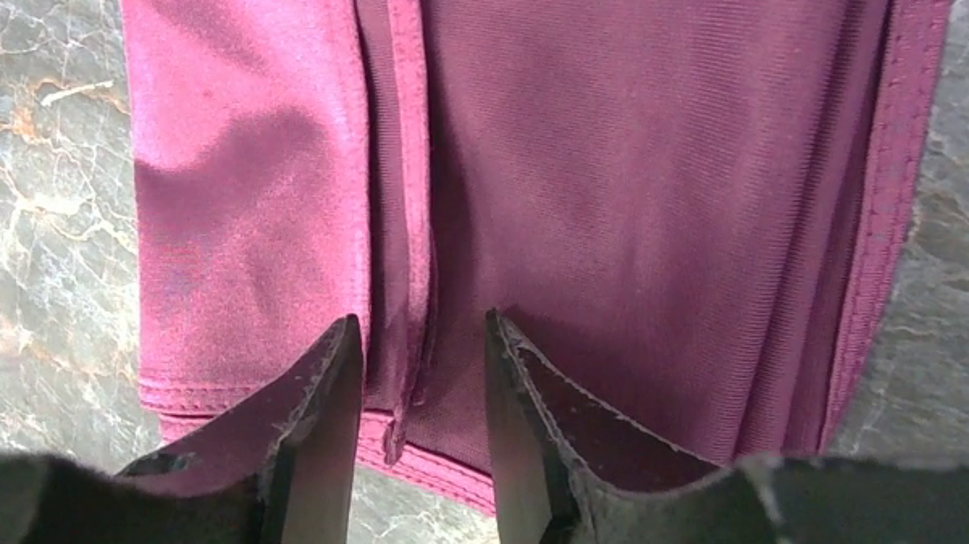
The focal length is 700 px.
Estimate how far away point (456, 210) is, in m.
0.147
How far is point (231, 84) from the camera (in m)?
0.164
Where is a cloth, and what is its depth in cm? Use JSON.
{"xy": [530, 89], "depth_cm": 13.3}
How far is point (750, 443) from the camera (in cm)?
12.5
